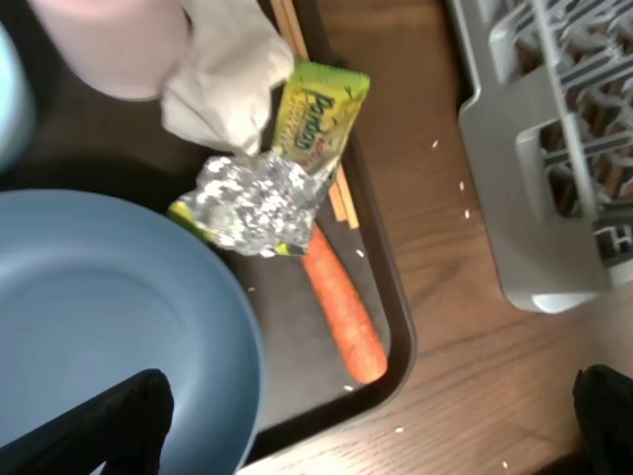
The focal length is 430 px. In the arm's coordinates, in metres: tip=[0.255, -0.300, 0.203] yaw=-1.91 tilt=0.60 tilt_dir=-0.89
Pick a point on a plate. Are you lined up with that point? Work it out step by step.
Plate: pixel (95, 296)
Going straight down, the gripper lands at: (271, 301)
Error right in the picture ~ -0.103 m
Error up in the picture ~ 0.006 m
Picture right, in the arm's axes = (cos(yaw), sin(yaw)) = (cos(-1.91), sin(-1.91)) = (-0.333, -0.943)
Picture up, in the arm's axes = (-sin(yaw), cos(yaw)) = (0.943, -0.333)
Move = error right * picture right + error up * picture up = -0.103 * (-0.333, -0.943) + 0.006 * (0.943, -0.333) = (0.040, 0.095) m
Target = tip + move = (0.255, -0.300) + (0.040, 0.095) = (0.295, -0.205) m
Distance to move = sqrt(0.040**2 + 0.095**2) = 0.103 m
Lined up (within 0.02 m)? 0.103 >= 0.02, so no
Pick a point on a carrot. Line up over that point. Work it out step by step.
Carrot: pixel (347, 316)
Going straight down, the gripper lands at: (271, 301)
Error right in the picture ~ 0.045 m
Error up in the picture ~ -0.007 m
Picture right, in the arm's axes = (cos(yaw), sin(yaw)) = (cos(-1.91), sin(-1.91)) = (-0.333, -0.943)
Picture up, in the arm's axes = (-sin(yaw), cos(yaw)) = (0.943, -0.333)
Move = error right * picture right + error up * picture up = 0.045 * (-0.333, -0.943) + (-0.007) * (0.943, -0.333) = (-0.022, -0.040) m
Target = tip + move = (0.255, -0.300) + (-0.022, -0.040) = (0.233, -0.340) m
Distance to move = sqrt((-0.022)**2 + (-0.040)**2) = 0.046 m
Already lined up (within 0.02 m)? 0.046 >= 0.02, so no
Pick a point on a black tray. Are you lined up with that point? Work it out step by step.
Black tray: pixel (103, 151)
Going straight down, the gripper lands at: (271, 301)
Error right in the picture ~ -0.102 m
Error up in the picture ~ 0.093 m
Picture right, in the arm's axes = (cos(yaw), sin(yaw)) = (cos(-1.91), sin(-1.91)) = (-0.333, -0.943)
Picture up, in the arm's axes = (-sin(yaw), cos(yaw)) = (0.943, -0.333)
Move = error right * picture right + error up * picture up = -0.102 * (-0.333, -0.943) + 0.093 * (0.943, -0.333) = (0.122, 0.065) m
Target = tip + move = (0.255, -0.300) + (0.122, 0.065) = (0.377, -0.235) m
Distance to move = sqrt(0.122**2 + 0.065**2) = 0.138 m
Lined up (within 0.02 m)? 0.138 >= 0.02, so no
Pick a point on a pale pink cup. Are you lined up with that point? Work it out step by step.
Pale pink cup: pixel (118, 37)
Going straight down, the gripper lands at: (271, 301)
Error right in the picture ~ -0.083 m
Error up in the picture ~ 0.136 m
Picture right, in the arm's axes = (cos(yaw), sin(yaw)) = (cos(-1.91), sin(-1.91)) = (-0.333, -0.943)
Picture up, in the arm's axes = (-sin(yaw), cos(yaw)) = (0.943, -0.333)
Move = error right * picture right + error up * picture up = -0.083 * (-0.333, -0.943) + 0.136 * (0.943, -0.333) = (0.156, 0.033) m
Target = tip + move = (0.255, -0.300) + (0.156, 0.033) = (0.411, -0.267) m
Distance to move = sqrt(0.156**2 + 0.033**2) = 0.159 m
Lined up (within 0.02 m)? 0.159 >= 0.02, so no
